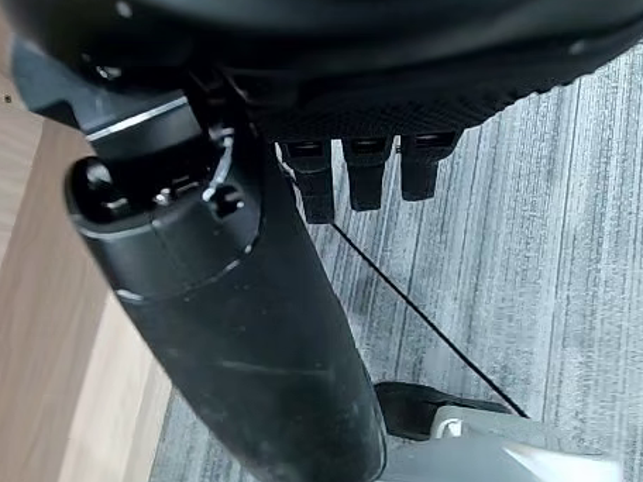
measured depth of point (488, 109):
0.065 metres
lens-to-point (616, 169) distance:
0.514 metres
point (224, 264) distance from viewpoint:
0.065 metres
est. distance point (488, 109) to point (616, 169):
0.558 metres
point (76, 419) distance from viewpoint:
0.535 metres
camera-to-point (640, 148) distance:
0.512 metres
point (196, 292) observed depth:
0.066 metres
